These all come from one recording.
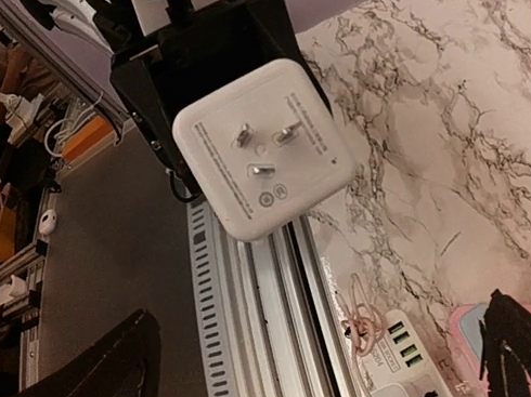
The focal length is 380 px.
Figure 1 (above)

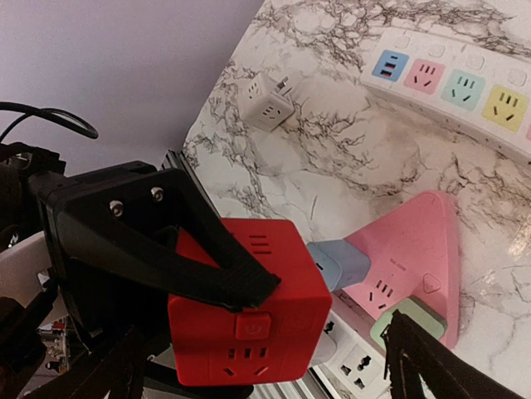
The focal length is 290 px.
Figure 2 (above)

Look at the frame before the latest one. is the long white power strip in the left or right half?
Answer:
right
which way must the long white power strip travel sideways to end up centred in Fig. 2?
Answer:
left
